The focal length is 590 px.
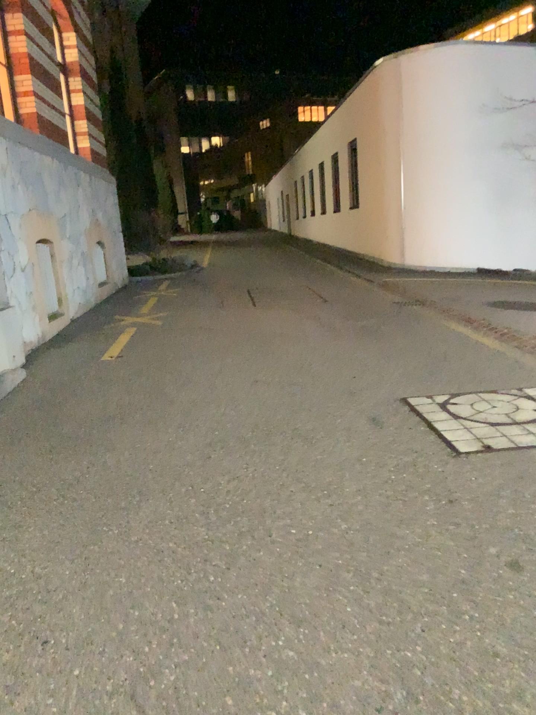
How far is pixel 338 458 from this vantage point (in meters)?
3.48

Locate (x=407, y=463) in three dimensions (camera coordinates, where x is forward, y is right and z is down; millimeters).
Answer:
(3361, 801, 648)

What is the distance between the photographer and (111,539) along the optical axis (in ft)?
8.96

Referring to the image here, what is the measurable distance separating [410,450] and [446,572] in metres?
1.22

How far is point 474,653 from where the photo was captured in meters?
1.94

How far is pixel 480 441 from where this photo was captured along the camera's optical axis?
141 inches

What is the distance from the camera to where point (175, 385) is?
4.93 meters

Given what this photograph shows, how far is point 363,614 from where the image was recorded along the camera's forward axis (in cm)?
216

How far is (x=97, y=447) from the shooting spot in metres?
3.83

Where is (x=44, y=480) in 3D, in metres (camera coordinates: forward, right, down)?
(3.39, -1.27, 0.75)

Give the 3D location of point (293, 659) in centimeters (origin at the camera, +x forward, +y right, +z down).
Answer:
(196, 9, 102)

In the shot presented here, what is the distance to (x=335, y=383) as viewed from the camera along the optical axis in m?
4.68

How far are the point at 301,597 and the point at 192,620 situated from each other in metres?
0.42

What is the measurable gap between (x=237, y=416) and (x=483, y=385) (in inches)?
73.1

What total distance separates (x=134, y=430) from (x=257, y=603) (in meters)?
2.06

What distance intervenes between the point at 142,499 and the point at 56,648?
107cm

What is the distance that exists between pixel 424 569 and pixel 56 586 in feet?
4.91

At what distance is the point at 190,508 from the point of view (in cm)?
299

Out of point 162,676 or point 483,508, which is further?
point 483,508
